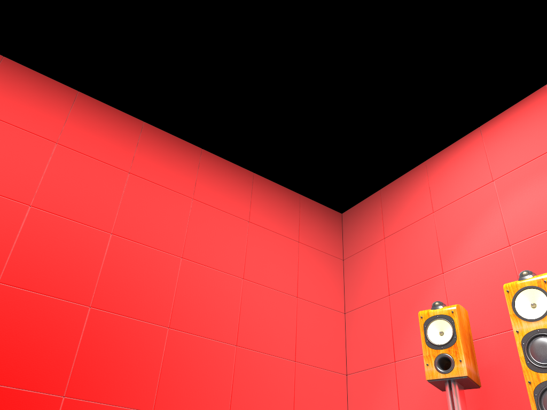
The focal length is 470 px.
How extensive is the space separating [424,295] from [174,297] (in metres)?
1.72

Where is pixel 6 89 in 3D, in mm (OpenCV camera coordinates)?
(-1736, -748, 3077)

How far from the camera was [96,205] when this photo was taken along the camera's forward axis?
121 inches

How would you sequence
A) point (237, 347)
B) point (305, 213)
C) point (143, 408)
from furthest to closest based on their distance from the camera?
1. point (305, 213)
2. point (237, 347)
3. point (143, 408)

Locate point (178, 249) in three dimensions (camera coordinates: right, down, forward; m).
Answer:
(-0.66, 0.31, 3.29)

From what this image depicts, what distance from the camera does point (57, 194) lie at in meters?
2.97

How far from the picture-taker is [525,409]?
8.12 feet

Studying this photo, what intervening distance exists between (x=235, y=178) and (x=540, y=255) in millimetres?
2254

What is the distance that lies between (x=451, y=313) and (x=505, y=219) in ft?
2.97

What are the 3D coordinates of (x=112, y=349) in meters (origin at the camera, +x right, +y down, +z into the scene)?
(-0.93, 0.84, 2.74)

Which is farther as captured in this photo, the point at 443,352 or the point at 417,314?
the point at 417,314

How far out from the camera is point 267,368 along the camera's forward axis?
329cm

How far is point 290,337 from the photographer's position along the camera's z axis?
3.52 meters

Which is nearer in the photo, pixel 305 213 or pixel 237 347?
pixel 237 347

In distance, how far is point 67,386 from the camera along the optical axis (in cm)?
252

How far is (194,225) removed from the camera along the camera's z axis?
3.47 m

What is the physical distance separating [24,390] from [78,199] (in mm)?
1161

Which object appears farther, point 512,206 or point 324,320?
point 324,320

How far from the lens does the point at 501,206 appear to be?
3054mm

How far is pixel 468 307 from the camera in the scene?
117 inches

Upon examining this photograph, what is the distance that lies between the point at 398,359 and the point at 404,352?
2.6 inches

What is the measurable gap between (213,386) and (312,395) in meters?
0.80

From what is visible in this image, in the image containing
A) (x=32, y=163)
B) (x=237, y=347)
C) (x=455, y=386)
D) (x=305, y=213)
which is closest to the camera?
(x=455, y=386)
